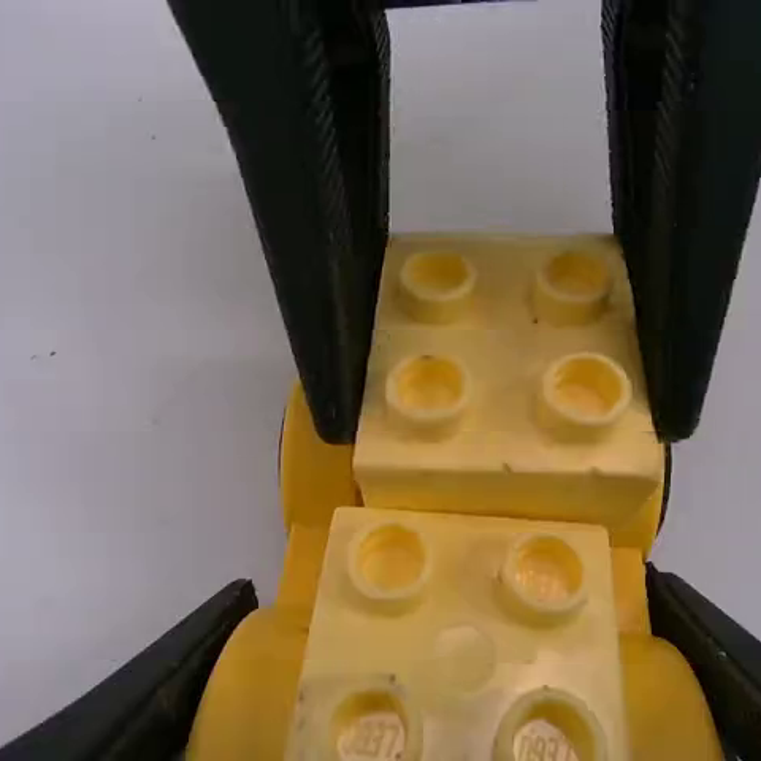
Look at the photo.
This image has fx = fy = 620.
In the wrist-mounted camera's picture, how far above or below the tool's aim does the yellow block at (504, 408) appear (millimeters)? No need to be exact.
39 mm up
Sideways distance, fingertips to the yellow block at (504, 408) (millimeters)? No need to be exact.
6 mm right
